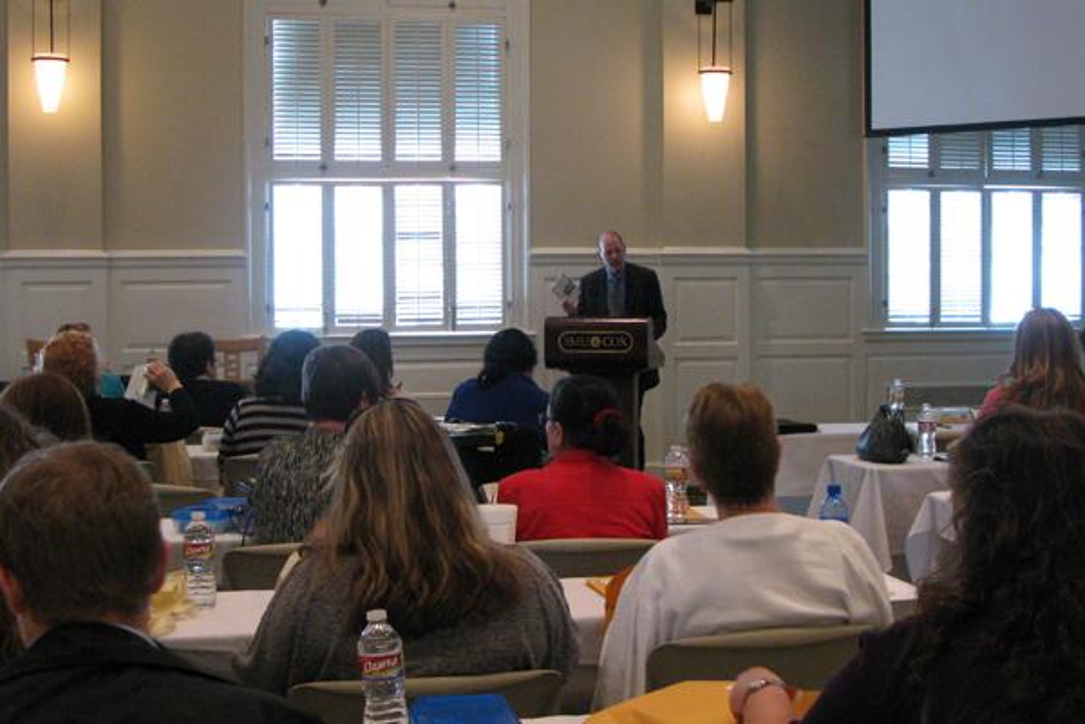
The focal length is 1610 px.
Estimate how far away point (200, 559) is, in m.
3.64
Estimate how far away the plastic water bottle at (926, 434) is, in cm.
673.0
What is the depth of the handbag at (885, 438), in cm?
644.9
